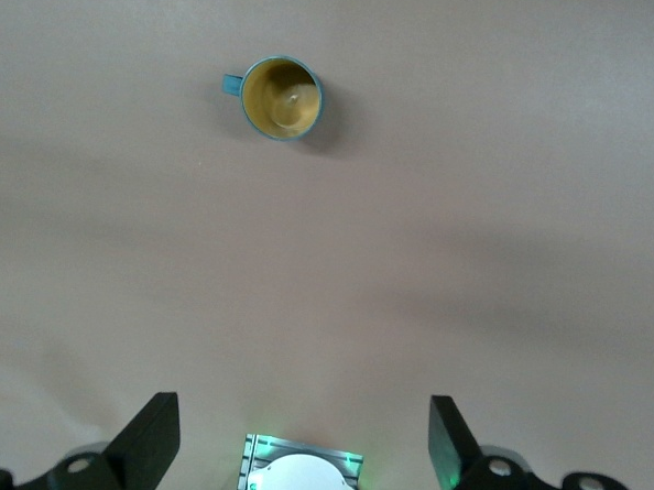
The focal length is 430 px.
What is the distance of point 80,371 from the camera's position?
67.0 cm

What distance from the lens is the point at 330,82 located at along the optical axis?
510 millimetres

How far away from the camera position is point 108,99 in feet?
1.751

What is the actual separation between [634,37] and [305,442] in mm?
708

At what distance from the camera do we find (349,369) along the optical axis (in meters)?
0.637

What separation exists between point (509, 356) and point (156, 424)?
1.927ft

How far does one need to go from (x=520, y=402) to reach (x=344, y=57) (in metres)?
0.553

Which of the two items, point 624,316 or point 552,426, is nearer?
point 624,316

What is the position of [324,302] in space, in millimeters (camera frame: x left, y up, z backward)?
(4, -81, -605)

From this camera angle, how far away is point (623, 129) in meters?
0.504

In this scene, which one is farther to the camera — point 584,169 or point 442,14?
point 584,169

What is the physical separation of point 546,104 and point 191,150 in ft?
1.447

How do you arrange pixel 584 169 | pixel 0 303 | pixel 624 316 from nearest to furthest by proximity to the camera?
pixel 584 169
pixel 624 316
pixel 0 303

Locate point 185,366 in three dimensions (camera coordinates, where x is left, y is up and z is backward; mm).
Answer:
(217, -186, -654)

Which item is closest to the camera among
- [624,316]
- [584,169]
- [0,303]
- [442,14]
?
[442,14]

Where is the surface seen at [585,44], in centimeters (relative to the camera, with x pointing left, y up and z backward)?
(-29.5, 22.9, -47.9)

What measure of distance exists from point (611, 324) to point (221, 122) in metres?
0.597

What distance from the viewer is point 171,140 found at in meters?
0.545

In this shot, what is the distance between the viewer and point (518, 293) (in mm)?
581

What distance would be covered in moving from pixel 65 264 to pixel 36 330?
12.9cm

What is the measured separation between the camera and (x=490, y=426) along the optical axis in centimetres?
65.5

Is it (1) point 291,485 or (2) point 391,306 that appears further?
(1) point 291,485

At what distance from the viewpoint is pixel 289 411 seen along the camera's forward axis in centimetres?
66.9
